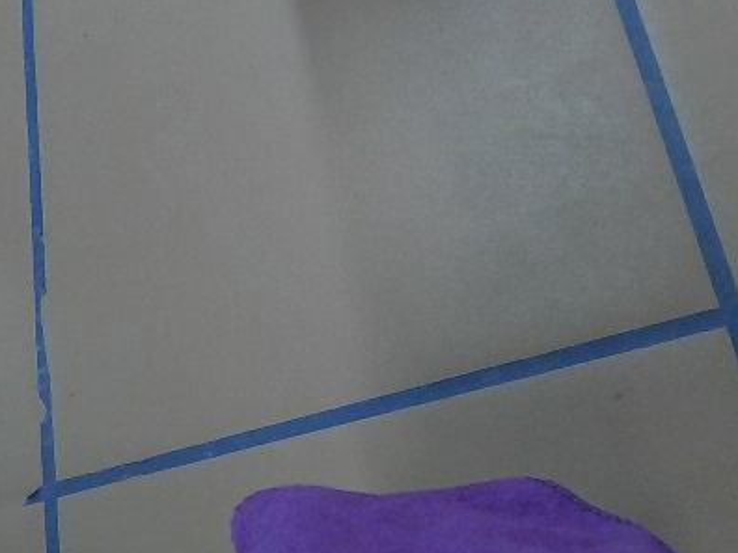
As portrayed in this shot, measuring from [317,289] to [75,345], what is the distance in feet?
0.56

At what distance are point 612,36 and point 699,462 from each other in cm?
23.8

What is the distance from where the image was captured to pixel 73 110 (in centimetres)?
61.2

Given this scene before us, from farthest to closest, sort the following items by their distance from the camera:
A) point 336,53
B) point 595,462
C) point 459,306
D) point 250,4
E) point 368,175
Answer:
point 250,4 → point 336,53 → point 368,175 → point 459,306 → point 595,462

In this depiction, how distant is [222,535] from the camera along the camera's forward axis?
0.47m

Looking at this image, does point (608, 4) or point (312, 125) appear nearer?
point (608, 4)

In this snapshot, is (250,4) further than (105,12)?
No

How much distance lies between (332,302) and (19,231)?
246mm

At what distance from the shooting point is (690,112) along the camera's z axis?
18.39 inches

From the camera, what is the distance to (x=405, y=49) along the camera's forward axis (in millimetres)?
537

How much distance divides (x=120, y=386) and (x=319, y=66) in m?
0.24

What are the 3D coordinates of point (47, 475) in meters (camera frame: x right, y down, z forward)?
(-0.201, 0.125, 0.524)

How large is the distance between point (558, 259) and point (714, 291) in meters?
0.08

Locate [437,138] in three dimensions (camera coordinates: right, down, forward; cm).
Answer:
(3.9, -8.0, 51.0)

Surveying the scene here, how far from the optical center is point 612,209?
464 millimetres

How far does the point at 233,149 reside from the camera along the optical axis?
555mm

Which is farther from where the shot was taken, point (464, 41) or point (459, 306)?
point (464, 41)

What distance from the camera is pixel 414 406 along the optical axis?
1.524 ft

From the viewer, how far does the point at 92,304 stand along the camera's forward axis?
55.3cm

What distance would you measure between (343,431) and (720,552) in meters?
0.19

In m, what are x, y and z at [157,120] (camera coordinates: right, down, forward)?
(-0.144, -0.106, 0.584)

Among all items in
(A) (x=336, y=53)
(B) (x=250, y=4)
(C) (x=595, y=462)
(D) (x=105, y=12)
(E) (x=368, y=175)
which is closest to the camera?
(C) (x=595, y=462)

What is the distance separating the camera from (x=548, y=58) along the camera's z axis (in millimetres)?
503
